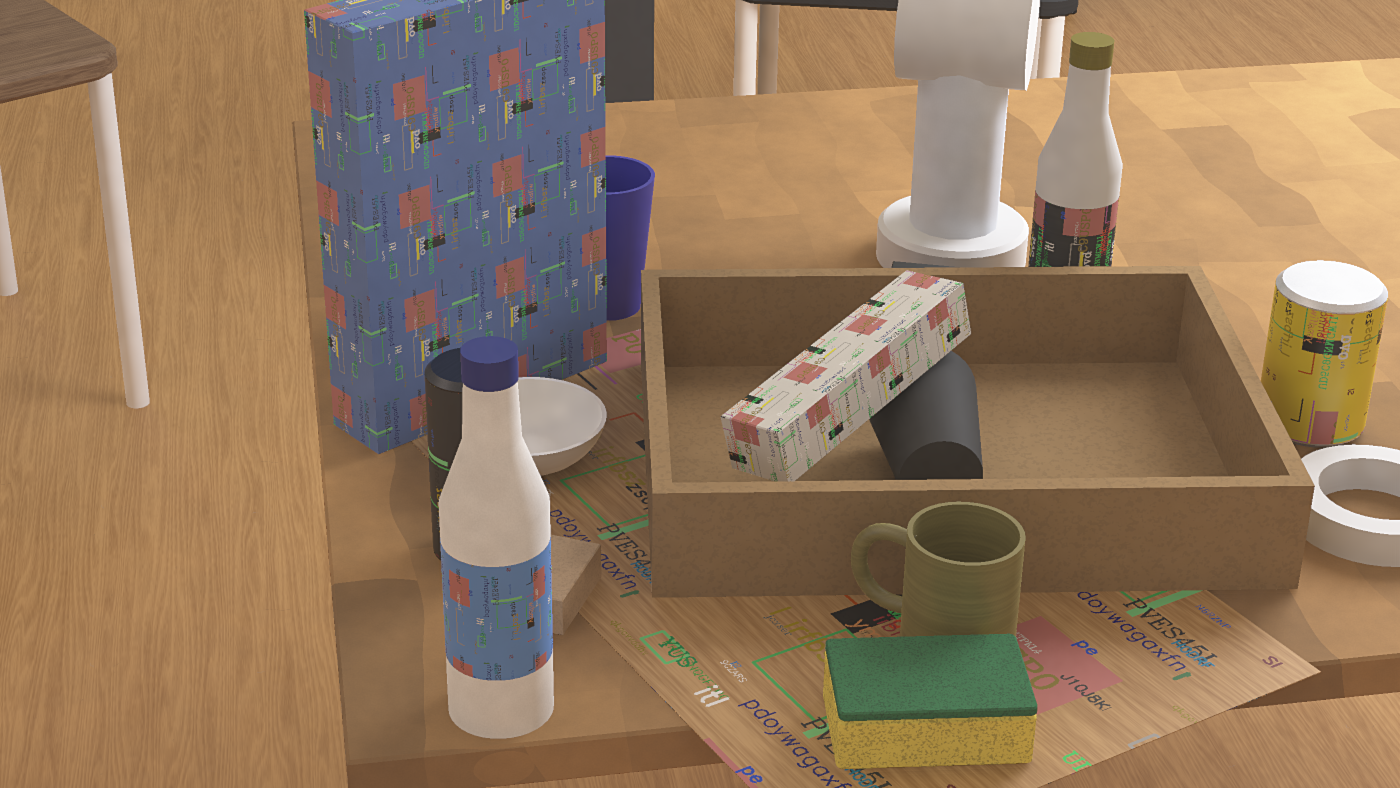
| viewer distance to the can seen at column 1323, row 350 | 5 ft |
| the box seen at column 846, row 377 depth | 5 ft |
| the spot at pixel column 569, row 475 depth (from camera) | 5 ft |
| camera range to the bottle seen at column 496, row 558 | 4 ft |
| the sponge seen at column 928, row 701 depth (from camera) | 4 ft |
| distance from the can seen at column 1323, row 350 to the box seen at column 846, row 377 | 1 ft |
| the spot at pixel column 460, row 171 or the spot at pixel column 511, row 635 in front | the spot at pixel column 511, row 635 |
| the spot at pixel column 707, row 402 depth (from camera) | 5 ft |
